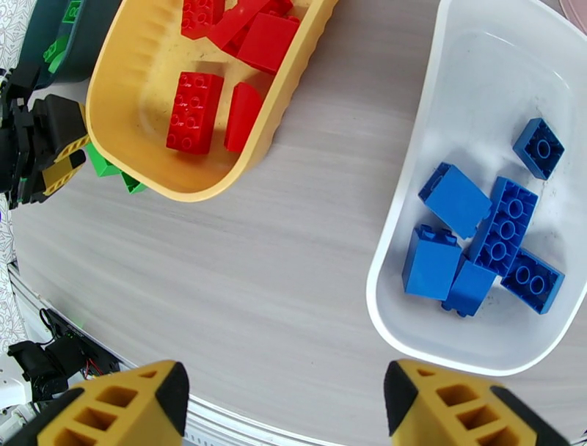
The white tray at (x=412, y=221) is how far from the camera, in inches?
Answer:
That's 8.3in.
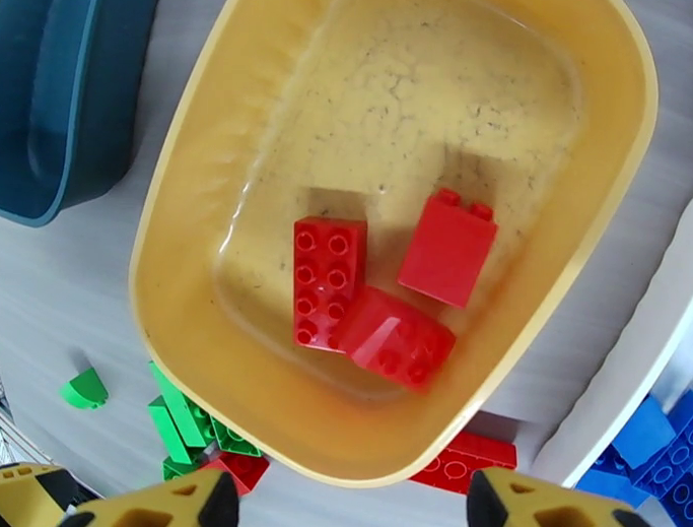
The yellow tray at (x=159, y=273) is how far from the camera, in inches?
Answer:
That's 7.9in.
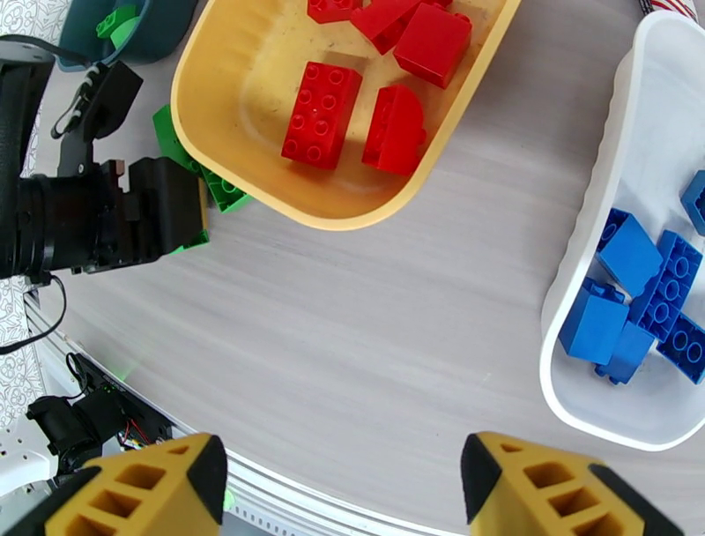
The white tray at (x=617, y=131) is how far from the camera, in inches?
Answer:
That's 5.1in.
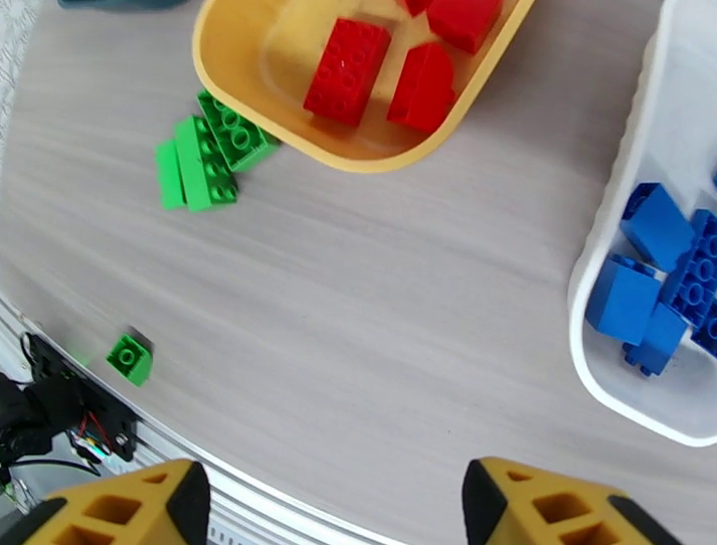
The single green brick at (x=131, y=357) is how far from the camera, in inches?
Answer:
That's 13.0in.
